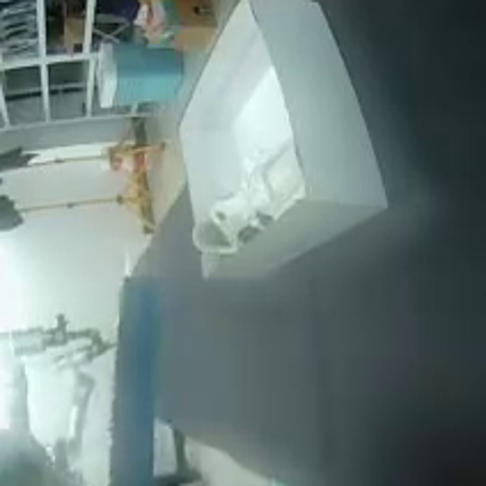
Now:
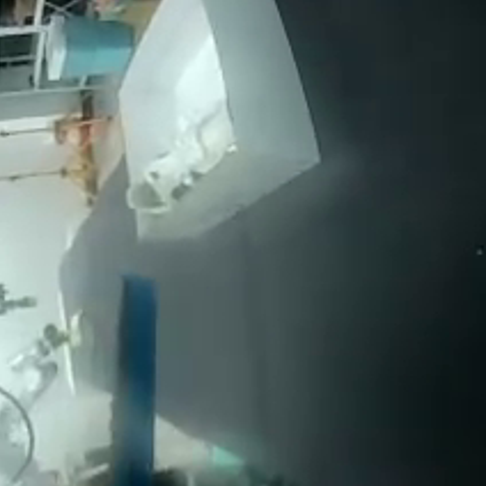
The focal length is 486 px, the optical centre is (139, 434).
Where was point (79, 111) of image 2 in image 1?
[132, 138]
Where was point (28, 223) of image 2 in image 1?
[85, 251]
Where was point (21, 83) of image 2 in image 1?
[74, 110]
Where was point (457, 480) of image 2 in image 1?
out of view
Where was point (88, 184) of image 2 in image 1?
[143, 211]
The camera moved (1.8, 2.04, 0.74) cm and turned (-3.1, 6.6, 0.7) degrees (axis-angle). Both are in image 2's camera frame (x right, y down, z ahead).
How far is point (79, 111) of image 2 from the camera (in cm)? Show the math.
Match in image 1: (132, 138)
Lens distortion: too large to triangulate
Estimated depth ≈ 427.5 cm
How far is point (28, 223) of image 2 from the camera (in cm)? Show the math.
Match in image 1: (85, 251)
Lens distortion: too large to triangulate
Estimated depth ≈ 433.1 cm
